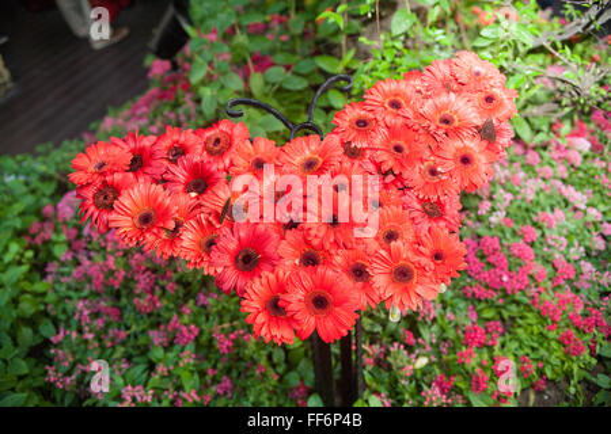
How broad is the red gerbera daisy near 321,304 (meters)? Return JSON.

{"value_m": 0.088}

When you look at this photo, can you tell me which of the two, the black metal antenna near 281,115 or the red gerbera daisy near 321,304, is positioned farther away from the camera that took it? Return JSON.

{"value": "black metal antenna"}

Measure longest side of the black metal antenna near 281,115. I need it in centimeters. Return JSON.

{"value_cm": 17.6}

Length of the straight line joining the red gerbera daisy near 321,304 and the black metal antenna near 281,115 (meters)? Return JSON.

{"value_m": 0.289}

